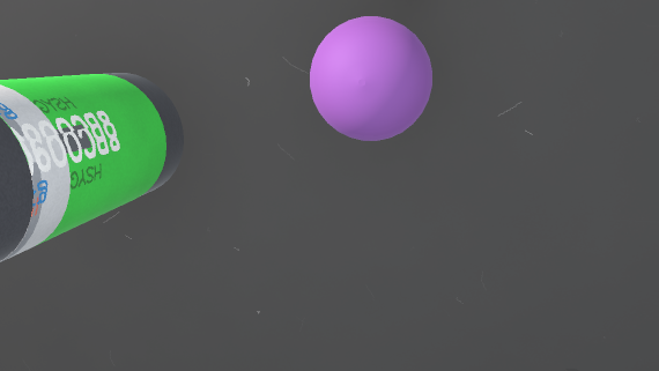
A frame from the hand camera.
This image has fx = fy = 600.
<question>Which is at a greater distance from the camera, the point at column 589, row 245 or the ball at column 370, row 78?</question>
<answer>My answer is the point at column 589, row 245.</answer>
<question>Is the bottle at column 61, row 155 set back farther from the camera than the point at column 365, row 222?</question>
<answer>No</answer>
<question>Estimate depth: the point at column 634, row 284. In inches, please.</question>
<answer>Close to 8.3 in.</answer>
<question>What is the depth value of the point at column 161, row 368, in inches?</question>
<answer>About 10.1 in.</answer>
